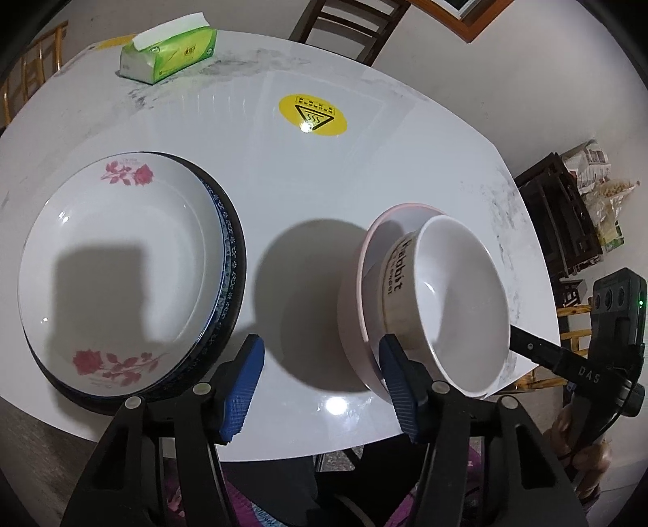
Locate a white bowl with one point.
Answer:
(457,300)

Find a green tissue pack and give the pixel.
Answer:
[170, 48]

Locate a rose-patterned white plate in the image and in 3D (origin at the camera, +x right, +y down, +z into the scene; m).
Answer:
(113, 264), at (-0.153, -0.008, 0.135)

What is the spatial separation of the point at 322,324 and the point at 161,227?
0.148 metres

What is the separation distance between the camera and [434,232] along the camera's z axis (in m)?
0.155

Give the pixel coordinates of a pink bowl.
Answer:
[357,292]

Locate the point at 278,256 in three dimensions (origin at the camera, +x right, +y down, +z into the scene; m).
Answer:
(-0.036, -0.016, 0.203)

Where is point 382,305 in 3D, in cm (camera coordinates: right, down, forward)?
(3.2, 1.6, 12.9)

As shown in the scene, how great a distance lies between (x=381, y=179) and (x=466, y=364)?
0.758 feet

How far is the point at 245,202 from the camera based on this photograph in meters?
0.207

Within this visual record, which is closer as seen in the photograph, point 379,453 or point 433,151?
point 379,453

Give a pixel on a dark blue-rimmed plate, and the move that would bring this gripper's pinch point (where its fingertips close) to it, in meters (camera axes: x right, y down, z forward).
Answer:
(233,251), offset (-0.060, -0.051, 0.029)

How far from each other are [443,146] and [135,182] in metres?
0.510

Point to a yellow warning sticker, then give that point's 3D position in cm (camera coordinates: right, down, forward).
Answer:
[312, 114], at (-1.4, -21.5, 28.5)

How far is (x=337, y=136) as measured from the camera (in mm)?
285

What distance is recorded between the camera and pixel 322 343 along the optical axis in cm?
19.3

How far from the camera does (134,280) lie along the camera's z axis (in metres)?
0.139

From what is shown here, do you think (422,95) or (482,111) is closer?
(422,95)

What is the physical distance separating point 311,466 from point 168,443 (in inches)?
7.09

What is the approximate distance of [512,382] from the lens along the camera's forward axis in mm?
286

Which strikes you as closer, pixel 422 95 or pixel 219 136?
pixel 219 136

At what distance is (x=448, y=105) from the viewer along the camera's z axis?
1.045m

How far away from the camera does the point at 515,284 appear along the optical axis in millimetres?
364
